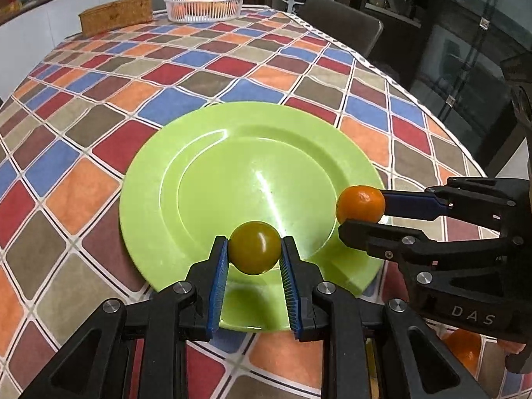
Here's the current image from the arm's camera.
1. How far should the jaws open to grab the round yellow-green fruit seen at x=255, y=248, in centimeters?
That'd be about 2.5 centimeters.
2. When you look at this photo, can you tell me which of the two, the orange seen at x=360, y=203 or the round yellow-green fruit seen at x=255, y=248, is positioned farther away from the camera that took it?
The orange is the farther one.
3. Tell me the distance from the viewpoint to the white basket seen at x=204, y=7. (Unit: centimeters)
The depth is 54.3 centimeters.
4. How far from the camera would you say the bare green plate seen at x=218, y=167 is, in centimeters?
Depth: 20.7 centimeters.
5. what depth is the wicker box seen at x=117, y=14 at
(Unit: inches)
About 20.8 inches.
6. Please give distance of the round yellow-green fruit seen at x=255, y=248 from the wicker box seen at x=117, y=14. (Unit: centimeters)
~83.0 centimeters
